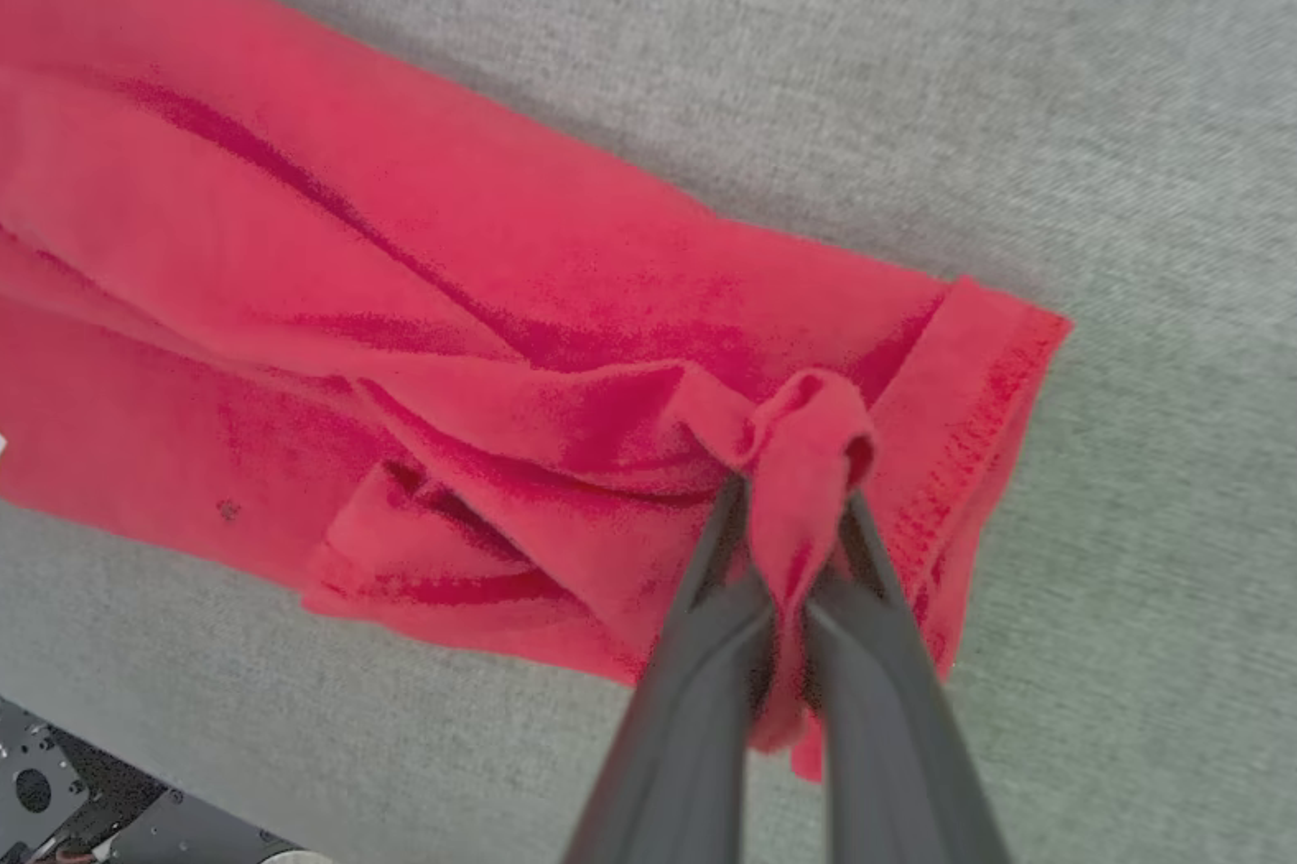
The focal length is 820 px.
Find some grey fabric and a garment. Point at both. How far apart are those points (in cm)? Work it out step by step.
Grey fabric: at (1284, 51), depth: about 13.6 cm
Garment: at (172, 274), depth: about 13.4 cm
Gap in the image plane: about 18.8 cm
Depth gap = 13.6 - 13.4 = 0.2 cm
Distance = sqrt(gap in the image plane^2 + depth gap^2) = sqrt(18.8^2 + 0.2^2) = 18.8 cm
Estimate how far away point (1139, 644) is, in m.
0.14
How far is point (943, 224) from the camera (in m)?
0.14
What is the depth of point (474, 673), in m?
0.17
